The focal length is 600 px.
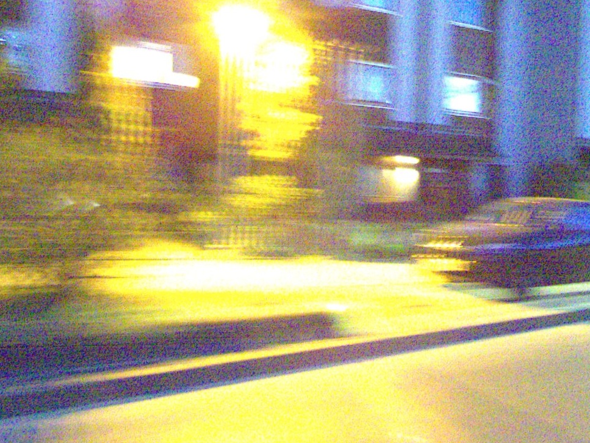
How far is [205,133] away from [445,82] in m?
8.28

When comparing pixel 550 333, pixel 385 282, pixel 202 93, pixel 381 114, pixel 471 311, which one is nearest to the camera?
pixel 550 333

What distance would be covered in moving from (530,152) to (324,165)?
34.8 ft

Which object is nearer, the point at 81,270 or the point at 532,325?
the point at 81,270

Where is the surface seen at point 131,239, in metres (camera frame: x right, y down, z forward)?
(-1.52, 0.17, 5.67)

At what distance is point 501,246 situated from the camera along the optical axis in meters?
8.41

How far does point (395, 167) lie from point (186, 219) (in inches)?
301

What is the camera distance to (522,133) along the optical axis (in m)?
20.1

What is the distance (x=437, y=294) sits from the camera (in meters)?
8.56

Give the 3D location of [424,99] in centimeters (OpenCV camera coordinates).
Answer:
(391, -351, 1785)

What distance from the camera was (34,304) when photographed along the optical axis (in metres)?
5.26

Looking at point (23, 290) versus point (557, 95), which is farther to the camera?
point (557, 95)

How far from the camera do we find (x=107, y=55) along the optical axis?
9767 mm

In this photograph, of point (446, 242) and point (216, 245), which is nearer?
point (446, 242)

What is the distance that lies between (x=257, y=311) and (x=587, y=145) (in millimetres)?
16094

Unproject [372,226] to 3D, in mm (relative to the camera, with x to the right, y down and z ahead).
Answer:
(1621, 108, 12457)

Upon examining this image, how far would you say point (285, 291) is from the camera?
276 inches

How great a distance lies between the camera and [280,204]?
37.1ft

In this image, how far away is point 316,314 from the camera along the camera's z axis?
6.11 m

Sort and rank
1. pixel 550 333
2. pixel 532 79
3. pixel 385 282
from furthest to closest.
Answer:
pixel 532 79 > pixel 385 282 > pixel 550 333

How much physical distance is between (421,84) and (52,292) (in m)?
14.2

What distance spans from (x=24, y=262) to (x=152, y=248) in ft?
3.86

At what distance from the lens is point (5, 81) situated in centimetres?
939
